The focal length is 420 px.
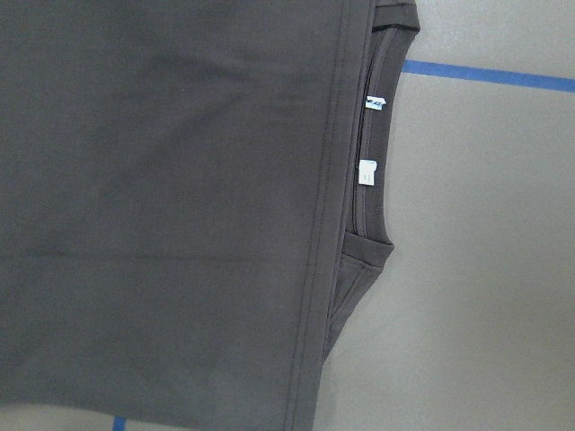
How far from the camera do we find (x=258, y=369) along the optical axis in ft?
1.05

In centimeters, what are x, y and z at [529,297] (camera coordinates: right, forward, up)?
(18.5, 31.8, -6.4)

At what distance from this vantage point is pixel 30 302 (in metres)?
0.32

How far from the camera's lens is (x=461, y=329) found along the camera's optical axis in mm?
319

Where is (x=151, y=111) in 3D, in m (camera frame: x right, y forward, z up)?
(-0.106, 0.320, 0.079)

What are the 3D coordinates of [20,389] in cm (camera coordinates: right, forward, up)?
(-20.7, 31.9, -13.5)

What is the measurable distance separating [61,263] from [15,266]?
1.42 inches

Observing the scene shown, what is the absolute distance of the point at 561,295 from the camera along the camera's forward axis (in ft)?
1.04

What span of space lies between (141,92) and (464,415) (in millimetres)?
350

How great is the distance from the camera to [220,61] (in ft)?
1.04

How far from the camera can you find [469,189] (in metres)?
0.32

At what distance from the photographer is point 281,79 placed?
31.5cm

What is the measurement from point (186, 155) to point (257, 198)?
0.06 m

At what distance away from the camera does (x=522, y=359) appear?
0.32 metres

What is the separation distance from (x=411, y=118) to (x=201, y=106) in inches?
6.36

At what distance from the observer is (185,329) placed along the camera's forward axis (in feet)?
1.05

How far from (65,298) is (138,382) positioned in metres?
0.09

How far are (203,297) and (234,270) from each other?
0.03 m
